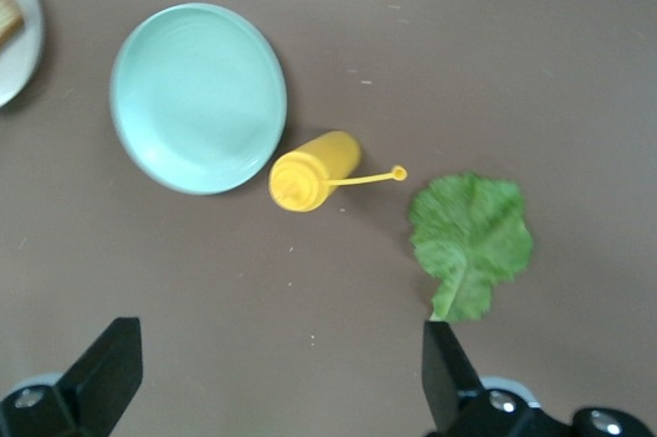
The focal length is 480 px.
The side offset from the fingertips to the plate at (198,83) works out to 4.6 inches left.
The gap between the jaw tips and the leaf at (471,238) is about 13.9 inches.
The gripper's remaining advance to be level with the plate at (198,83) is 14.8 inches.
